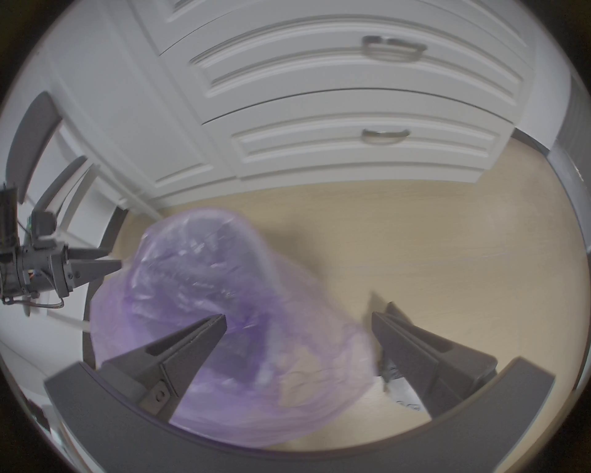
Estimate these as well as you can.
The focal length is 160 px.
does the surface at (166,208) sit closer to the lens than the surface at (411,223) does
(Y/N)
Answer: N
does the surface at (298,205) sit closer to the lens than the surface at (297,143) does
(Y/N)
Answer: N
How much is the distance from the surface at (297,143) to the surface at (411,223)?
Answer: 344 mm
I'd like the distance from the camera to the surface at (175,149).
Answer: 338 mm
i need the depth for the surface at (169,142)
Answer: 315 mm
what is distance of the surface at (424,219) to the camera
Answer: 350 mm
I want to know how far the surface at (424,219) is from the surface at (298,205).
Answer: 351 mm
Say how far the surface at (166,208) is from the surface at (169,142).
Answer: 418 mm
